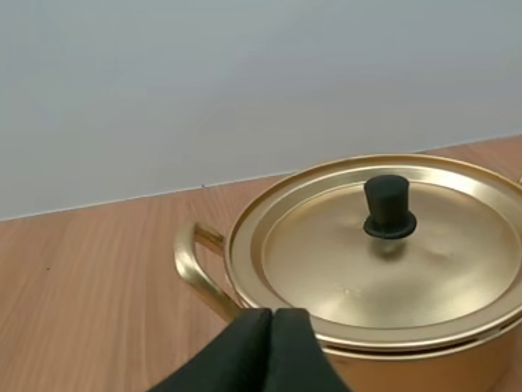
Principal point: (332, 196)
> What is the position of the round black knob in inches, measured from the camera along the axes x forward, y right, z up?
[10.4, 1.2, -0.5]
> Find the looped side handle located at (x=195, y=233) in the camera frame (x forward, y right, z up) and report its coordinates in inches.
[10.6, -2.7, -0.7]
